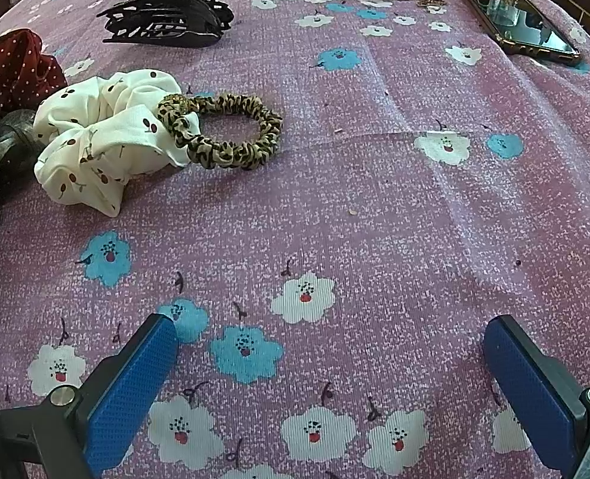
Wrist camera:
Give the depth of the phone near (517,21) relative to the camera.
[1] 21.6 cm
[2] 33.0 cm
Answer: 1
I'd like to know how much farther point (233,138) is than point (419,369) from where the camera is.
[1] 6.2 cm
[2] 2.9 cm
Answer: 1
dist the phone near (517,21) to point (289,311)?
[1] 28.4 cm
[2] 19.8 cm
Answer: 1
Distance of point (405,374) from the lens?
[1] 10.5 cm
[2] 5.3 cm
[3] 2.7 cm
Answer: 1
For this photo, is point (537,164) or point (289,311) closer to the camera?
[1] point (537,164)
[2] point (289,311)
Answer: 2
Along the viewing direction, how far away is point (285,27)?
[1] 36.3 cm
[2] 92.3 cm
[3] 22.8 cm
[4] 57.9 cm
Answer: 3
Give an estimate of the distance between point (295,189) and point (405,374).
[1] 3.8 cm
[2] 8.3 cm
Answer: 2
